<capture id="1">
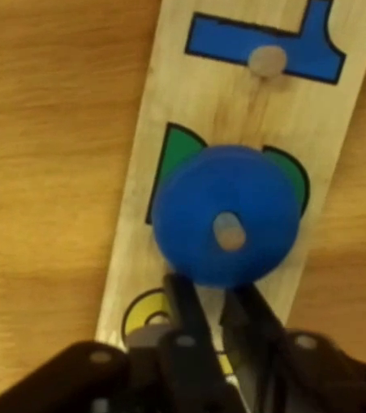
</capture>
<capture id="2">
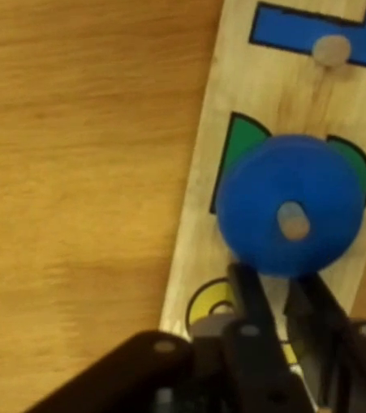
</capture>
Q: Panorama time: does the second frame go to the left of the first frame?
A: yes
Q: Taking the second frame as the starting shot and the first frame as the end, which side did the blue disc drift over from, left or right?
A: right
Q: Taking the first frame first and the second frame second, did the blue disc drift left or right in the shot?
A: right
